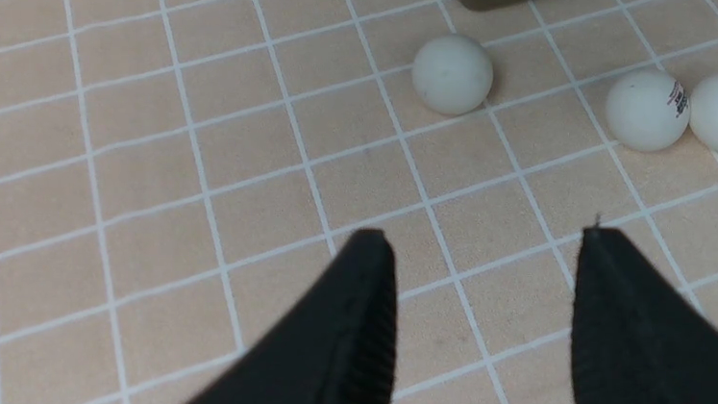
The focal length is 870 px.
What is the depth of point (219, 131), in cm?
42.8
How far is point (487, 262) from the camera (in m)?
0.394
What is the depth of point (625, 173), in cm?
42.3
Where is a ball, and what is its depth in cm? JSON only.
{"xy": [647, 98], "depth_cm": 40.5}
